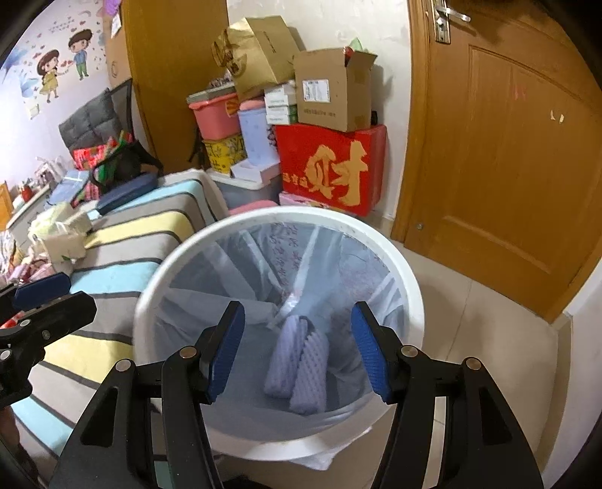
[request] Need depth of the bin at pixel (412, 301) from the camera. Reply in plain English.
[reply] Depth: 151 mm.
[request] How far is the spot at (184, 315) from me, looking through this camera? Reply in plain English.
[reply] I'd estimate 211 mm.
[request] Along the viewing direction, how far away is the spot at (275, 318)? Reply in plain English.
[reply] I'd say 321 mm.
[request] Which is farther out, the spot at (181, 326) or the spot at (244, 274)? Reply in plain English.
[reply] The spot at (244, 274), it's more distant.
